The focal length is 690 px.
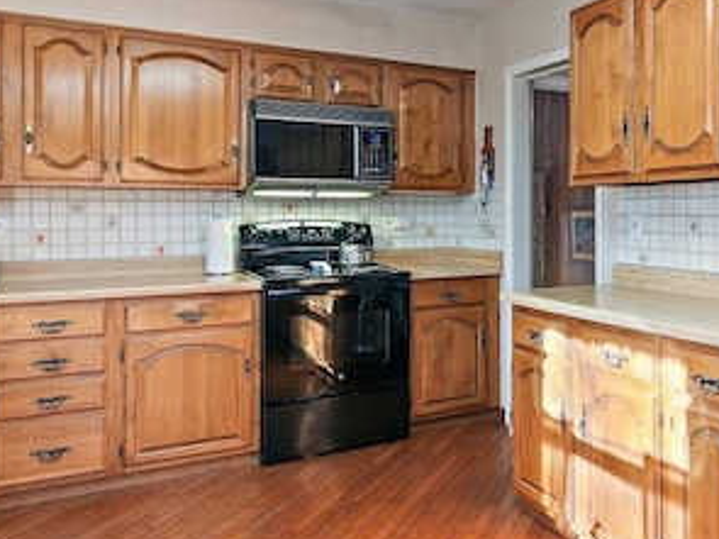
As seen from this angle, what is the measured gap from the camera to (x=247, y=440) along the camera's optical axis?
143 inches

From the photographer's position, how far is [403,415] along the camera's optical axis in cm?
387

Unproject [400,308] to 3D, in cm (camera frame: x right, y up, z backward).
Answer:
(25, -20, -383)

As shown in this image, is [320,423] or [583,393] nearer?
[583,393]

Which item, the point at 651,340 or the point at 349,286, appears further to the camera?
the point at 349,286

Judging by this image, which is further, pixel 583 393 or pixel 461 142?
pixel 461 142

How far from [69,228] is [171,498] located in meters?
1.47

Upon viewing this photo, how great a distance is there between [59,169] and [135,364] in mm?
985

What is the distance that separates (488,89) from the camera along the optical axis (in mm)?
4136

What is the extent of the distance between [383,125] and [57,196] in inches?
65.6

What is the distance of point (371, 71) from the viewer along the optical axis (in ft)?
13.2

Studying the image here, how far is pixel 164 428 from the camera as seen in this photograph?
11.5 feet

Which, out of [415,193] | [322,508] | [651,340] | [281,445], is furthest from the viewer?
[415,193]

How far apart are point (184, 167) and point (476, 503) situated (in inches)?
85.4

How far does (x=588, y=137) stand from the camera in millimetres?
2587

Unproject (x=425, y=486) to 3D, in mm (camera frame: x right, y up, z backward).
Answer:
(323, -967, -3207)

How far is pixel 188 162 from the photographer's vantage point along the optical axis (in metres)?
3.74

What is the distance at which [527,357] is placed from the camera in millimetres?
2695

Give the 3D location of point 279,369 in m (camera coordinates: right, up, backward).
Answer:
(-0.35, -0.48, -3.62)

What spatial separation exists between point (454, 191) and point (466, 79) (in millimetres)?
715

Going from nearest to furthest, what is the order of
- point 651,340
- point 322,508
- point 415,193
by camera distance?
1. point 651,340
2. point 322,508
3. point 415,193

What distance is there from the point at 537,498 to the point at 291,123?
7.41ft

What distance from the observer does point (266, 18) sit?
3841 mm
